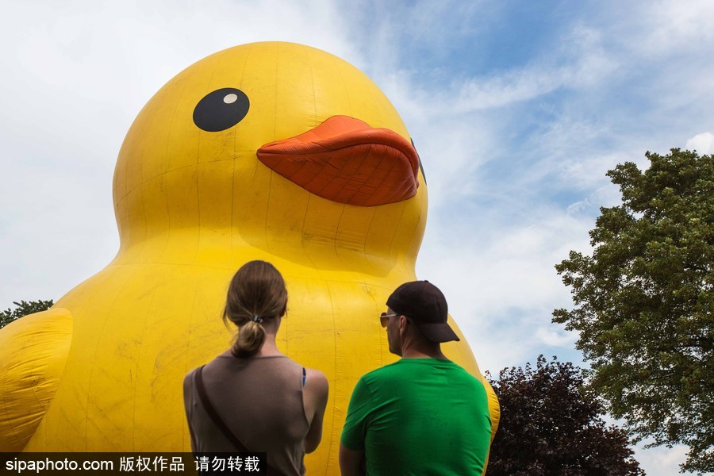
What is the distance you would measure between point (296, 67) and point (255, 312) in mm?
4115

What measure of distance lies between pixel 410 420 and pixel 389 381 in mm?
134

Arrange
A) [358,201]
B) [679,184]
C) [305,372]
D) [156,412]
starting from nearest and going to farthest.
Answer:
[305,372] → [156,412] → [358,201] → [679,184]

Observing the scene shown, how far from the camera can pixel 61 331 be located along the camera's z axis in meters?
4.39

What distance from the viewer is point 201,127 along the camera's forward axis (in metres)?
5.15

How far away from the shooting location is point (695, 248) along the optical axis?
10797mm

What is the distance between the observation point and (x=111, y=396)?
13.3ft

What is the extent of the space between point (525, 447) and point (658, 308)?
3.88 metres

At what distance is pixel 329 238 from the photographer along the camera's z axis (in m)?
5.19

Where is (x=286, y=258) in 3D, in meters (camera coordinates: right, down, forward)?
(-0.58, 0.17, 4.91)

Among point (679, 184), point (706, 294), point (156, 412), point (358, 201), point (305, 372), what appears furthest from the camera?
point (679, 184)

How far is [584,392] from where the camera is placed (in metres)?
12.4

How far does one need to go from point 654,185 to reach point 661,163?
546 mm

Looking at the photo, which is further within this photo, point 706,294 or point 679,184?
point 679,184

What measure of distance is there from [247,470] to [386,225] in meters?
3.88

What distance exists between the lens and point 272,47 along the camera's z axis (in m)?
5.81

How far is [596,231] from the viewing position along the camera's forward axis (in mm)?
13734

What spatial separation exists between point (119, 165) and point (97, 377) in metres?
2.42

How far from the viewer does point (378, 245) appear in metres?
5.48

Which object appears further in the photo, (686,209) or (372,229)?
(686,209)

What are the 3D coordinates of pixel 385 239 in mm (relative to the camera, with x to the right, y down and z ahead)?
(261, 11, 5504)

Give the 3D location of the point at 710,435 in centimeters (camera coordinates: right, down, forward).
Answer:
(671, 376, 1129)

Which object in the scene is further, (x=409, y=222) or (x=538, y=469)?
(x=538, y=469)
